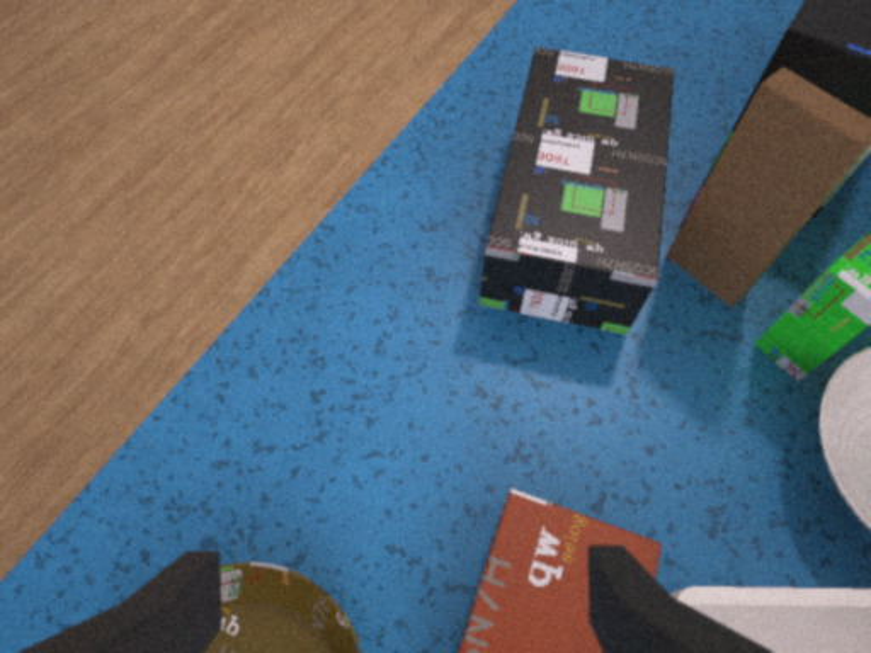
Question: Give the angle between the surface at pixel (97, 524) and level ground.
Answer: Roughly 0°.

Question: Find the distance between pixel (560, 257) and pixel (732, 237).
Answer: Roughly 9.2 centimetres.

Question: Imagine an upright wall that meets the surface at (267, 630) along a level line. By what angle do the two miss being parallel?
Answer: Roughly 90°.

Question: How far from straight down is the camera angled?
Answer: Roughly 29°.

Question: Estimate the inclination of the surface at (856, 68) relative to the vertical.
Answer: Roughly 0°.

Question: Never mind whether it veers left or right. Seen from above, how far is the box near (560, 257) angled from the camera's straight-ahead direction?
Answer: Roughly 13°.

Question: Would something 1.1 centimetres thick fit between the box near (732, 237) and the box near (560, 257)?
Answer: Yep.

